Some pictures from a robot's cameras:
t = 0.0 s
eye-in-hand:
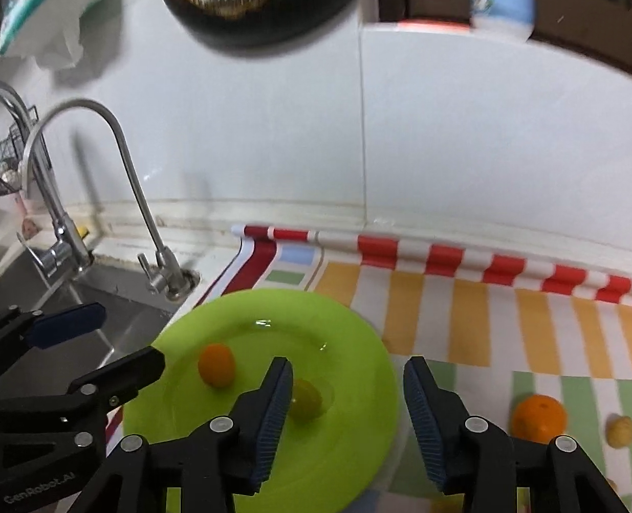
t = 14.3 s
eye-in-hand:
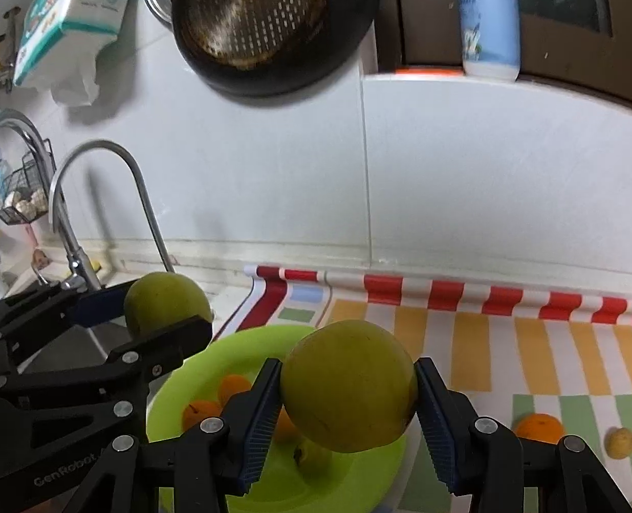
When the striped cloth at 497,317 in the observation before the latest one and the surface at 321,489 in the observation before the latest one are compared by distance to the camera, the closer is the surface at 321,489 in the observation before the latest one.
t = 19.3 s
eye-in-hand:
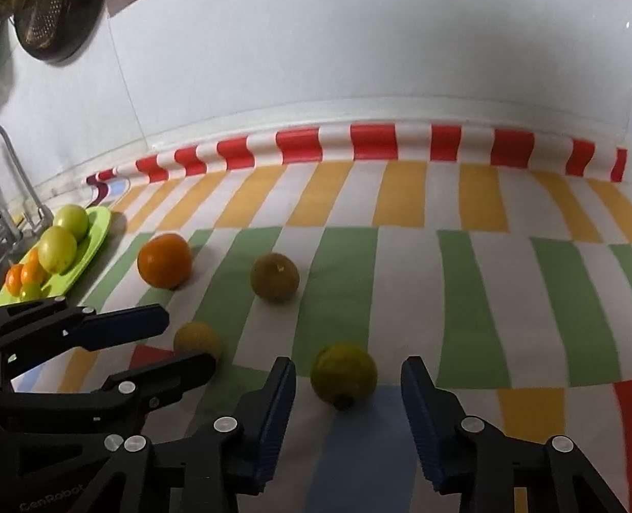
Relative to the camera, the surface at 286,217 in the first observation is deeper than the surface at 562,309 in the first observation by 4.4 in.
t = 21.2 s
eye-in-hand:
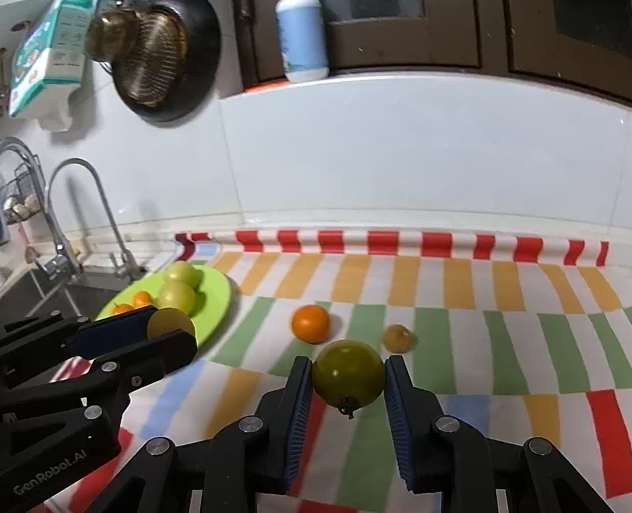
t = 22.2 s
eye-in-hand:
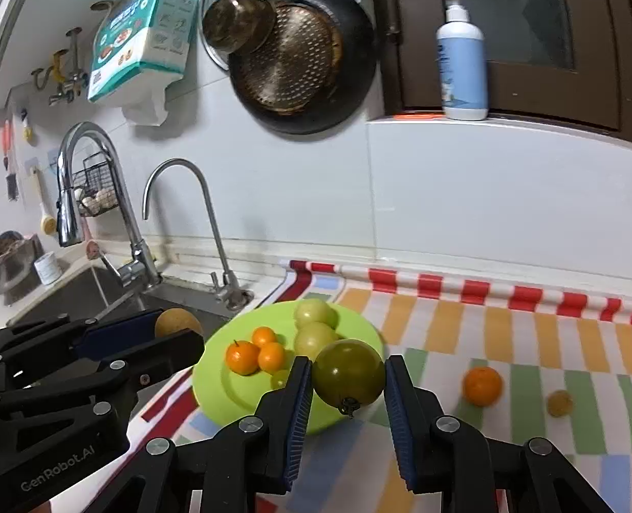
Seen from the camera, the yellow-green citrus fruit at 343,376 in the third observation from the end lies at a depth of 4.6 in.
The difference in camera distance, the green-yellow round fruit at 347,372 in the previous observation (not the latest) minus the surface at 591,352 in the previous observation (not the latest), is -4.6 in.
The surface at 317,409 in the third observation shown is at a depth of 5.1 in.
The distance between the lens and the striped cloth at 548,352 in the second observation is 9.7 in.
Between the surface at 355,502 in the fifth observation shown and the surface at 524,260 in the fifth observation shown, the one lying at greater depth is the surface at 524,260 in the fifth observation shown.
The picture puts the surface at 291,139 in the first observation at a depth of 12.2 in.
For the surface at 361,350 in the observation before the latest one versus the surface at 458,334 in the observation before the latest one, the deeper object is the surface at 458,334 in the observation before the latest one.
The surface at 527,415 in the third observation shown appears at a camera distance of 4.0 in.
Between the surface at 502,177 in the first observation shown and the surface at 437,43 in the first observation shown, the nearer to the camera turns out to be the surface at 437,43 in the first observation shown.
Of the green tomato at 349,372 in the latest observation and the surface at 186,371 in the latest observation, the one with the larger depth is the surface at 186,371 in the latest observation.
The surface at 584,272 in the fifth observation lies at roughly 12.6 in from the camera.
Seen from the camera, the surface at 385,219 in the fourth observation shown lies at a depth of 17.2 in.
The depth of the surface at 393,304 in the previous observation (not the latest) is 13.7 in.
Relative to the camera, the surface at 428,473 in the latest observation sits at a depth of 2.3 in.
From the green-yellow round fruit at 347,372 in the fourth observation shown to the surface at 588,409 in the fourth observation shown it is 9.9 in.
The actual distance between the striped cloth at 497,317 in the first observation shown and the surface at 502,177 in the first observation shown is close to 5.3 in.
